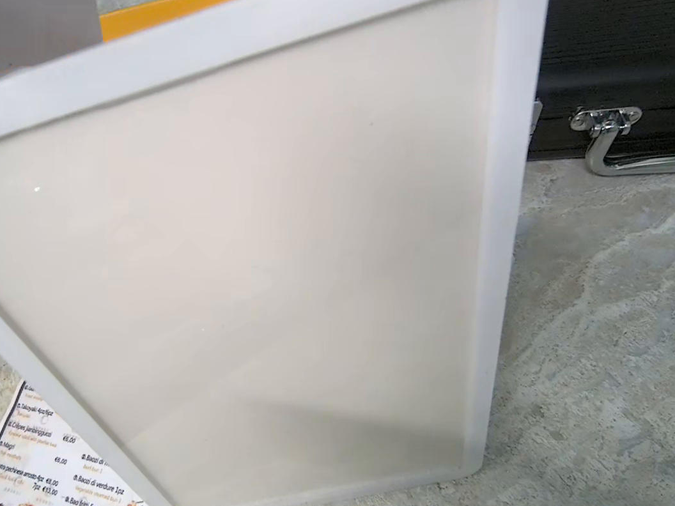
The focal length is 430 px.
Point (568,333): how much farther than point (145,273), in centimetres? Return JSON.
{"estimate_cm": 15.6}
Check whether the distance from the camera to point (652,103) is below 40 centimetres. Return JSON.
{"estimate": true}
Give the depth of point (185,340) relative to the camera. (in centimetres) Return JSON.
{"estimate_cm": 13.4}
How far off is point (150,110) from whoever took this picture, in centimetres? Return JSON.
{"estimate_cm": 9.4}
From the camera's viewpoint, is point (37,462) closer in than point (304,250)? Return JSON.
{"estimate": false}
